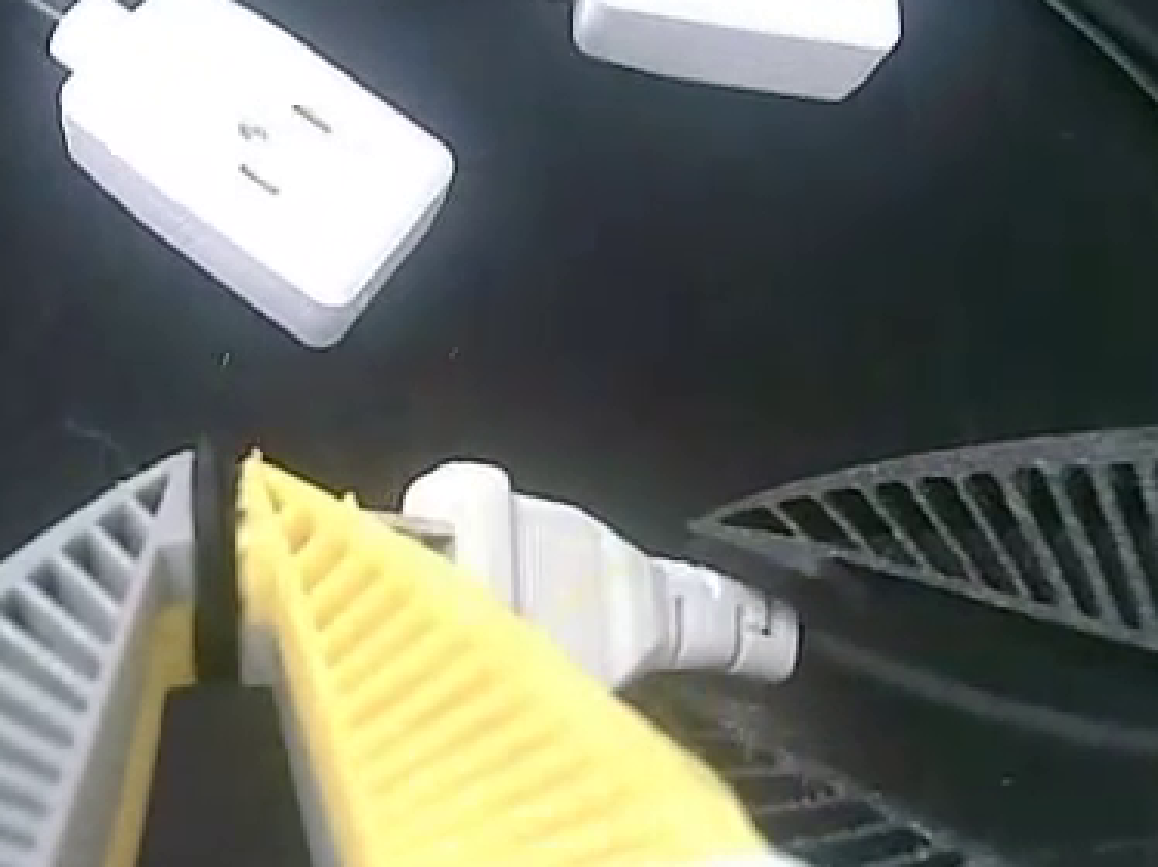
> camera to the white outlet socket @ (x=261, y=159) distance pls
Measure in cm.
approximately 18.3 cm
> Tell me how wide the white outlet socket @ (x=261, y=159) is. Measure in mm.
approximately 32 mm
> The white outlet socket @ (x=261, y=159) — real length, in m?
approximately 0.056 m
